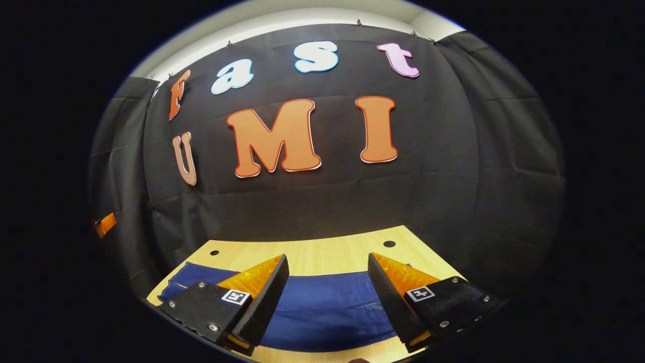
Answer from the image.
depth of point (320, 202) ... 68.9 cm
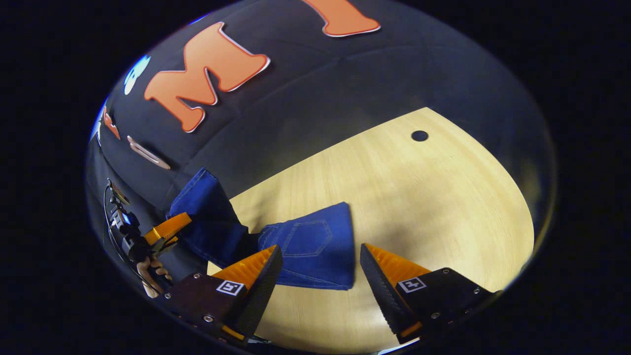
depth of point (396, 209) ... 31.1 cm
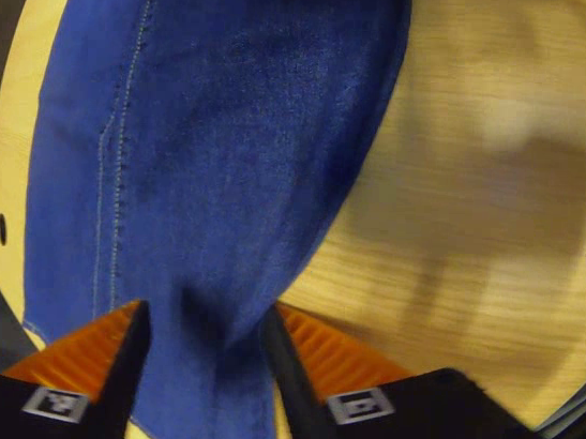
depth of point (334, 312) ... 14.3 cm
